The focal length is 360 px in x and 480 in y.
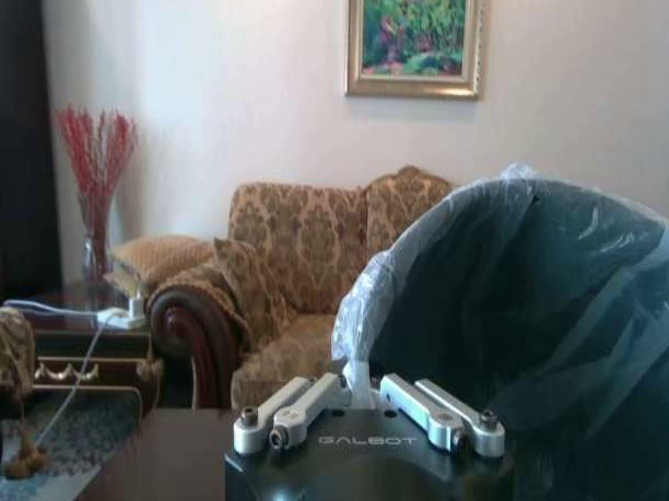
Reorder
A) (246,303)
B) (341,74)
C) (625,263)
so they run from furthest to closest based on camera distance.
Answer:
(341,74), (246,303), (625,263)

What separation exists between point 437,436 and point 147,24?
8.432 ft

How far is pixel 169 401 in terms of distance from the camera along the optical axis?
57.81 inches

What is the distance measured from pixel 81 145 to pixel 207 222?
733 millimetres

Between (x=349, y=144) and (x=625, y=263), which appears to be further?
(x=349, y=144)

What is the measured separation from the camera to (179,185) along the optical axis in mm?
2220

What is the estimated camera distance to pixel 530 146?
7.099 feet

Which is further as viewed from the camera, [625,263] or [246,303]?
[246,303]

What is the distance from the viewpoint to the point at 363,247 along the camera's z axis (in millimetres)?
1925

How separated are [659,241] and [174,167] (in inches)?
93.02

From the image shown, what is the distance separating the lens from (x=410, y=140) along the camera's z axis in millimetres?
2180

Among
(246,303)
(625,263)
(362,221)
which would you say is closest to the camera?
(625,263)

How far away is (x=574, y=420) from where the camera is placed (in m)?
0.26

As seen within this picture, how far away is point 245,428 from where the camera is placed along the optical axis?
5.54 inches

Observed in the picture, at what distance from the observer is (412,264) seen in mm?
220

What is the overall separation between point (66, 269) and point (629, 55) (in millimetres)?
3628

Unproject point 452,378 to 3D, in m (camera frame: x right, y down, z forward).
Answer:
(0.093, 0.076, 0.279)

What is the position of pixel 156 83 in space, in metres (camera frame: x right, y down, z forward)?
(-1.090, -0.770, 2.176)

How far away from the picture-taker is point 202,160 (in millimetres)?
2207

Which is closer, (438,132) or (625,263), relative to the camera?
(625,263)

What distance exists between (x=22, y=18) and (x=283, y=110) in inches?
58.12

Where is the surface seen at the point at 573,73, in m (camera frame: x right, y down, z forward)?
(1.447, -0.806, 2.127)

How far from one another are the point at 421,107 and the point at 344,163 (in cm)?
53.3
